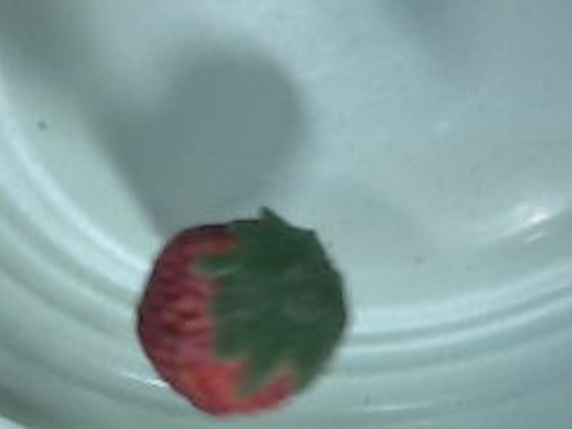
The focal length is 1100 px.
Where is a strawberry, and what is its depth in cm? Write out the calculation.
Pixel: (244, 303)
Edges: (142, 341), (340, 290)
Span in pixels = √((340 − 142)² + (341 − 290)²) = 204 px
Real span ≈ 3.2 cm
Depth = focal length × real span ÷ span in pixels = 1100 × 3.2 ÷ 204 = 17.3 cm
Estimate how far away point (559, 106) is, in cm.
18.3
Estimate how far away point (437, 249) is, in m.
0.20
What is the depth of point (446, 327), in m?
0.22
